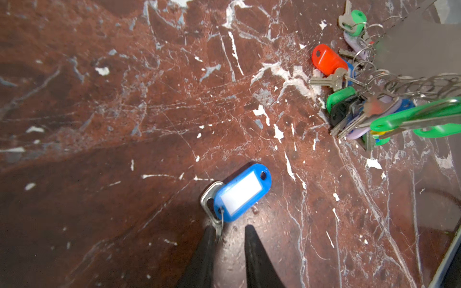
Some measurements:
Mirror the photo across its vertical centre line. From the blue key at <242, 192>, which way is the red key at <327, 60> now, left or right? Left.
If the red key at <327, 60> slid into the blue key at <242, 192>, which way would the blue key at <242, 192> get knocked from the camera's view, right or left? Left.
